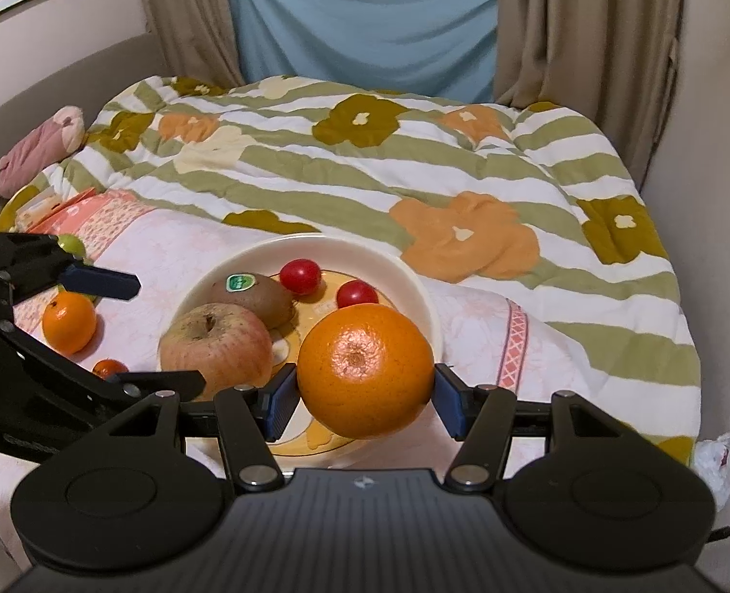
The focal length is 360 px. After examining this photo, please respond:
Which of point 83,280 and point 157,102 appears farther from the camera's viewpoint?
point 157,102

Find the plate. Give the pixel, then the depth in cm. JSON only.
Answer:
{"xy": [420, 297], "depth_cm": 25.3}

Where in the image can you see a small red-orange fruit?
(109, 368)

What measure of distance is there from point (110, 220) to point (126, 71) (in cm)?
128.8

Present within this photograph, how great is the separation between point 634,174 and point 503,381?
1234 millimetres

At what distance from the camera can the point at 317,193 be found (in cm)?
70.4

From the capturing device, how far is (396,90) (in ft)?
4.22

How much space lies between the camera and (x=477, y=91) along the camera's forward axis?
119.4 centimetres

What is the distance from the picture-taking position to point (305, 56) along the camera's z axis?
1291 millimetres

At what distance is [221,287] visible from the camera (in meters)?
0.25

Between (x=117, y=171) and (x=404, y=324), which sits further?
(x=117, y=171)

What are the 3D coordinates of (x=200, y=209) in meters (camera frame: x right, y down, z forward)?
(-0.368, -0.193, 0.731)

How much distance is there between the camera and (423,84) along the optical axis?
1240 mm

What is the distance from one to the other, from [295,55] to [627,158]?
141.2 cm

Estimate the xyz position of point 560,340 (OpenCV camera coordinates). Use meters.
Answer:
(0.162, 0.037, 0.266)

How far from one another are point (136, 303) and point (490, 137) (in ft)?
2.99

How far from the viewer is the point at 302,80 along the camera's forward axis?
1.09 m

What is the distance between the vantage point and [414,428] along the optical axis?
22.3cm

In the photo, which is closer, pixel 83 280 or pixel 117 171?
pixel 83 280

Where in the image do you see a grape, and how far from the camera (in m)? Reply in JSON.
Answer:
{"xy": [70, 243], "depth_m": 0.309}
